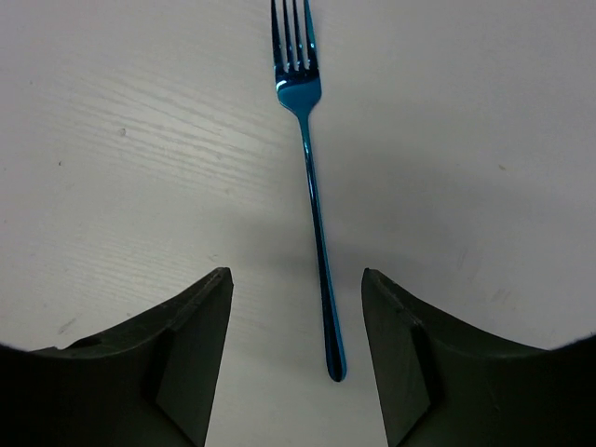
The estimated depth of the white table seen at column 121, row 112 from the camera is 0.195 metres.
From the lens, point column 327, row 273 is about 0.210 metres away.
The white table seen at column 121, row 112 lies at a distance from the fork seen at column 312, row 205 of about 0.114 metres.
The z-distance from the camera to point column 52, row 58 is 0.190 metres.
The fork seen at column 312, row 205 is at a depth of 0.204 metres.
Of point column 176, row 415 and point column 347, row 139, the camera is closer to point column 176, row 415.
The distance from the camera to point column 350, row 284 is 0.212 metres.
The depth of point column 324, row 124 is 0.199 metres.
